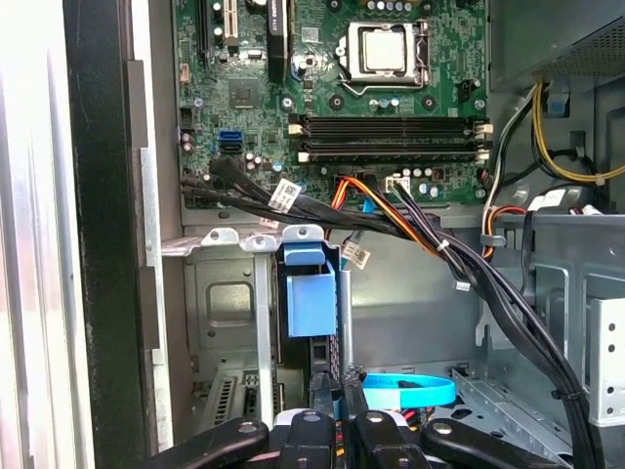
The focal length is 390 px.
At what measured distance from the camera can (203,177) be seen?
0.927 feet

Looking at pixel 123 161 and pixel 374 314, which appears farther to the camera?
pixel 374 314

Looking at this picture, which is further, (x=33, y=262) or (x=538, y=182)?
(x=538, y=182)

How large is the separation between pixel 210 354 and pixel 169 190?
140mm

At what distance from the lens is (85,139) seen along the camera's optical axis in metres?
0.135

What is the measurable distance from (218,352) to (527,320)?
0.748ft

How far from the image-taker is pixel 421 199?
0.316m

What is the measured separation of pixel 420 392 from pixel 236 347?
181mm

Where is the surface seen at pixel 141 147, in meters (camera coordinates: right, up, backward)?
(-0.064, 0.034, -0.142)

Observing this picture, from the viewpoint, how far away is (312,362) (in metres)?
0.172

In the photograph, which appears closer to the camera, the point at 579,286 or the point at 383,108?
the point at 579,286

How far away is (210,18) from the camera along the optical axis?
11.17 inches

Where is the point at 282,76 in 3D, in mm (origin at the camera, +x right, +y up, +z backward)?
(-20, 108, -255)

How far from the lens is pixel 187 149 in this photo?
28.1cm

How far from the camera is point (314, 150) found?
0.948 ft

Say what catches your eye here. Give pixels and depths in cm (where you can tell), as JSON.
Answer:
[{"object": "blue flat cable", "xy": [411, 392]}, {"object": "metal cage", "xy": [226, 302], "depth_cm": 31.6}]

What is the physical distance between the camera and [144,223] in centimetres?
14.5

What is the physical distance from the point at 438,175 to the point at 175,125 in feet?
0.677
